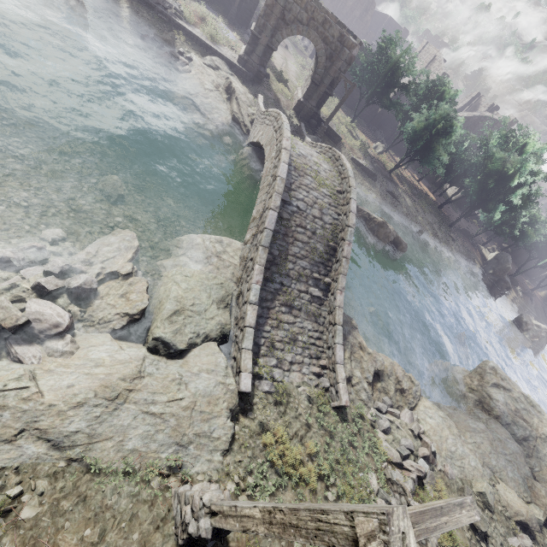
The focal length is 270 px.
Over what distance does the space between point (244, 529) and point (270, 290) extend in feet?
23.5

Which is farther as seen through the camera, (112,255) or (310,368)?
(310,368)

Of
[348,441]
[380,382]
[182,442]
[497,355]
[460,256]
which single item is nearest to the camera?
[182,442]

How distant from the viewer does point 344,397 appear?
30.3ft

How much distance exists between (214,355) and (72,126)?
12.0m

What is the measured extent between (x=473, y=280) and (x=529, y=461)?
27.2 meters

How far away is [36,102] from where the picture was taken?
38.2 ft

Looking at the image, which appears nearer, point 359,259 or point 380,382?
point 380,382

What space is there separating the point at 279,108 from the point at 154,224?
56.2 feet

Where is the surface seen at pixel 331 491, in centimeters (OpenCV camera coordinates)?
(150, 570, 713)

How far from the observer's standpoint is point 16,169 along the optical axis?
9.20m

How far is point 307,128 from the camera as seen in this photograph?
23891 millimetres

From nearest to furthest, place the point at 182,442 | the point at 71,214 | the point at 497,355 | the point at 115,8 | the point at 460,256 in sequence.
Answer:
the point at 182,442 < the point at 71,214 < the point at 115,8 < the point at 497,355 < the point at 460,256

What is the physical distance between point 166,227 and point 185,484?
8.93 m

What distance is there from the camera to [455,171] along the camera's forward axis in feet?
130

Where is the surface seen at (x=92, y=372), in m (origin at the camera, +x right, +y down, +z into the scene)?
(-3.99, 2.18, 6.04)

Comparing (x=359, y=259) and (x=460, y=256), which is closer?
(x=359, y=259)

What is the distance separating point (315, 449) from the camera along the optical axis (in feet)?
25.3

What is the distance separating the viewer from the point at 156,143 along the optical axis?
14.6 m

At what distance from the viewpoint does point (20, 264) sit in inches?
272

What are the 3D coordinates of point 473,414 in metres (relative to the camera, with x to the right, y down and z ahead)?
(11.20, 7.86, 15.28)

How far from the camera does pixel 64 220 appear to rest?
9008 mm

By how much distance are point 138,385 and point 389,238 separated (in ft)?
67.3
